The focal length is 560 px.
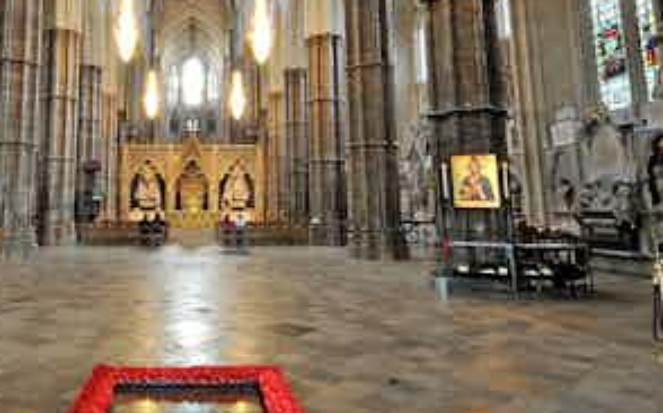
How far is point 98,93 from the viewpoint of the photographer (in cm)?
2569

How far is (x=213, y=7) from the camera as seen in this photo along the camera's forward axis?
165ft

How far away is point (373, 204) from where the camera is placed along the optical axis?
16.1 m

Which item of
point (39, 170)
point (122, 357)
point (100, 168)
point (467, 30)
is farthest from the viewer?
point (100, 168)

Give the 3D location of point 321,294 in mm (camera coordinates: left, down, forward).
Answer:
(300, 1321, 9350)

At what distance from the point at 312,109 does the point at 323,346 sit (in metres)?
17.0

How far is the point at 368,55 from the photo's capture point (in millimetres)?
16345

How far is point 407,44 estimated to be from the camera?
28.2 meters

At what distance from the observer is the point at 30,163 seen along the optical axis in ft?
47.7

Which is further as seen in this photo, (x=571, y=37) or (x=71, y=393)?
(x=571, y=37)

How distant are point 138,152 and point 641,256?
95.7 ft

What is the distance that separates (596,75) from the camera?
19822 millimetres

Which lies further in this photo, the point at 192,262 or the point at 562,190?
the point at 562,190

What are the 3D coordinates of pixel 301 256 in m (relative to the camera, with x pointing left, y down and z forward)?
(1.08, 1.33, 16.68)

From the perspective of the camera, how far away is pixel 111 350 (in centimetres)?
521

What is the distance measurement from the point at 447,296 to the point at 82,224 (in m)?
16.5

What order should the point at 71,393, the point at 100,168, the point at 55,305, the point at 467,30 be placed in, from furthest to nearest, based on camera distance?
the point at 100,168
the point at 467,30
the point at 55,305
the point at 71,393

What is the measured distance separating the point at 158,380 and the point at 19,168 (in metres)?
12.4

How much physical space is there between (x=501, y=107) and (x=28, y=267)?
10.6 meters

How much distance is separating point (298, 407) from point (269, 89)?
91.4 ft

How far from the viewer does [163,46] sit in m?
49.6

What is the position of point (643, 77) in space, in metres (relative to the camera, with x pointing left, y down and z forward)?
(-8.37, -3.86, 18.15)

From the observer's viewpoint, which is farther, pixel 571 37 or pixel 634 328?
pixel 571 37
